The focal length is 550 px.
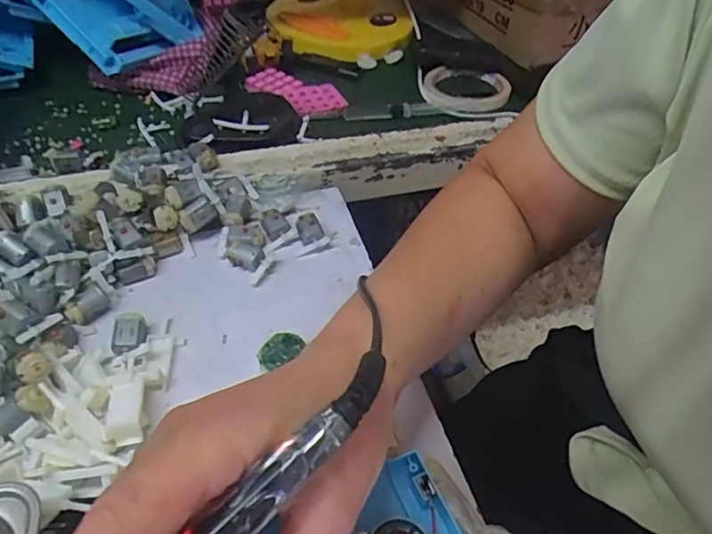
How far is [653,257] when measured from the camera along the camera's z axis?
258 mm

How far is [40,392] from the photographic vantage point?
32.7 centimetres

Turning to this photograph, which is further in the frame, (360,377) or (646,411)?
(646,411)

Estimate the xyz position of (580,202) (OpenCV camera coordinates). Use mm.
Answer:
(137, -39, 339)

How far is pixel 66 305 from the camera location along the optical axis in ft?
1.249

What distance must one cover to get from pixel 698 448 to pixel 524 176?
175 mm

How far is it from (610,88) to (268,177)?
30.2 centimetres

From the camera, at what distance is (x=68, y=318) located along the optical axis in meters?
0.385

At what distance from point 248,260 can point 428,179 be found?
0.222 metres

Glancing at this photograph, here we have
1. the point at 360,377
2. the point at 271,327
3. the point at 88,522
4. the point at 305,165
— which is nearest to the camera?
the point at 88,522

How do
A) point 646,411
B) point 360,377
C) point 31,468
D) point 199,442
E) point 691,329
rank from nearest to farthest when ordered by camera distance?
point 199,442 < point 360,377 < point 691,329 < point 646,411 < point 31,468

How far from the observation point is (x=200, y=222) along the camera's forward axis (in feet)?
1.464

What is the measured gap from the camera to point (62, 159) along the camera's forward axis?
1.618ft

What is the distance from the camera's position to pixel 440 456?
335 mm

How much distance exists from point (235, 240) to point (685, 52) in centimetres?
31.8

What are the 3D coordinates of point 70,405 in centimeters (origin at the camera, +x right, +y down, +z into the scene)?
(-16.8, 8.1, 32.6)

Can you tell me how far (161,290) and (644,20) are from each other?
1.151 ft

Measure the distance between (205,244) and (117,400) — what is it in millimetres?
162

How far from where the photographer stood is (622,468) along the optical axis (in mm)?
354

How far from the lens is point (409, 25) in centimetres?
72.4

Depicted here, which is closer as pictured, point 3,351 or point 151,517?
point 151,517

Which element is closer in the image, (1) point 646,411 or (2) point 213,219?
(1) point 646,411

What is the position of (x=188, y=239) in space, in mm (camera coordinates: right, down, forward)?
(-138, -22, 455)
